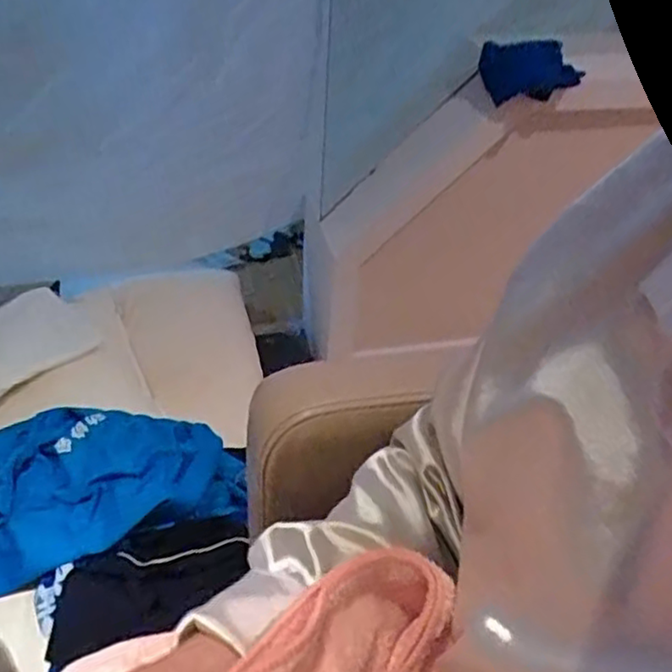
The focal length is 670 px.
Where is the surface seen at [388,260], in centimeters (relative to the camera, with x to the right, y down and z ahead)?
(9.2, -13.2, 116.4)

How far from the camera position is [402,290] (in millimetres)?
1172

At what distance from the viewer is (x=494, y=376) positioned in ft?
0.941

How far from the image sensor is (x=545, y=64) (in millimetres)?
1082

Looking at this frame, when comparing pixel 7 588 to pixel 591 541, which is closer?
pixel 591 541

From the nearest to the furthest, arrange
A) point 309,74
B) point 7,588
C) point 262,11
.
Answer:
point 7,588
point 262,11
point 309,74

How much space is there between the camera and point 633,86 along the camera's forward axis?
3.681ft

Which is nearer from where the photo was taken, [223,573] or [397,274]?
[223,573]

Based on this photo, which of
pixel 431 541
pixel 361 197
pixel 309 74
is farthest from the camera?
pixel 361 197

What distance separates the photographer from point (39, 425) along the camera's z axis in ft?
2.894

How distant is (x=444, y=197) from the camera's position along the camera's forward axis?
110.9 cm

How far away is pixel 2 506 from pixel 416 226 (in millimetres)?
742

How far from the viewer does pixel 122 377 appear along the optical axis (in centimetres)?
108.4

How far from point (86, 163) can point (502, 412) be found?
0.939 metres

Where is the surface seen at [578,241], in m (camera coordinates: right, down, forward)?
(0.100, -0.039, 0.274)

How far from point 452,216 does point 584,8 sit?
40.2cm

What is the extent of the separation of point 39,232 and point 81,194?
123 millimetres

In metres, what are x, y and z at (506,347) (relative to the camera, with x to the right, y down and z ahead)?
(0.073, 0.005, 0.287)

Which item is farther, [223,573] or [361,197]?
[361,197]

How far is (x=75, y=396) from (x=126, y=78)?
48.2 centimetres

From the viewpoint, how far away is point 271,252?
5.671ft

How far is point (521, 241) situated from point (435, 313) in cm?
19.9

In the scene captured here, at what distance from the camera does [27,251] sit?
121.4cm
